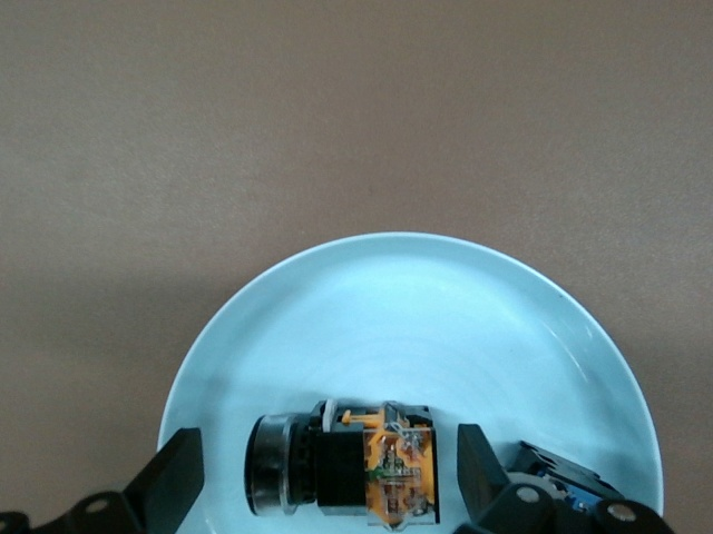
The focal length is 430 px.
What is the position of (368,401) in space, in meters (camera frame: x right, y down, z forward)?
(0.003, 0.053, 0.176)

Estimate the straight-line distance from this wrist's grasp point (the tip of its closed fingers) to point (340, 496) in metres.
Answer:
0.023

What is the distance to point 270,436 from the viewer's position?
0.505 ft

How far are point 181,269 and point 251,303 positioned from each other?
0.127 feet

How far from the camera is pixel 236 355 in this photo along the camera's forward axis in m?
0.179

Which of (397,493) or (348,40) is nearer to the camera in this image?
(397,493)

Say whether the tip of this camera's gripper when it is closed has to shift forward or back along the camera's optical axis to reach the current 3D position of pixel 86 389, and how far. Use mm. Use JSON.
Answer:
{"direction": "forward", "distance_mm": 25}

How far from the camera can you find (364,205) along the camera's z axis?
179 millimetres

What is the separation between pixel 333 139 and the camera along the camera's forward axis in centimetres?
18.0

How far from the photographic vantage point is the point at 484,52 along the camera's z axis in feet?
0.573

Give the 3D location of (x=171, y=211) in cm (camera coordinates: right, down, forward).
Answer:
(-8.2, -2.6, 18.6)

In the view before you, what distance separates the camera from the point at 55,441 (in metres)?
0.190

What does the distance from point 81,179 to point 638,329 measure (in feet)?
0.797

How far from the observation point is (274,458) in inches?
5.89

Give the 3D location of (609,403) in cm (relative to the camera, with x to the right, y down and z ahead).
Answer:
(9.4, 5.0, 16.1)

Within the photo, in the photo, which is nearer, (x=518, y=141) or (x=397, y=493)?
(x=397, y=493)

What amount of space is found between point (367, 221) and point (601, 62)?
11.3 cm

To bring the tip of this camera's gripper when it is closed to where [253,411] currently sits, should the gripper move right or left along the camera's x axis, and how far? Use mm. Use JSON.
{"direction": "left", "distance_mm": 34}

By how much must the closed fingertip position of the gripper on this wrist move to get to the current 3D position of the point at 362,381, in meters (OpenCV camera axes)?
(0.011, -0.018, 0.012)

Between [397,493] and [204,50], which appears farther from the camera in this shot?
[204,50]

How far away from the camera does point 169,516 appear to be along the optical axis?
0.124m

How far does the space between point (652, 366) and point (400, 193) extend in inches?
4.76

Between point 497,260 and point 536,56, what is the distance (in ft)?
0.285

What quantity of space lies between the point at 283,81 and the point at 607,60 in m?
0.132

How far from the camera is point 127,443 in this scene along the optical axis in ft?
0.615
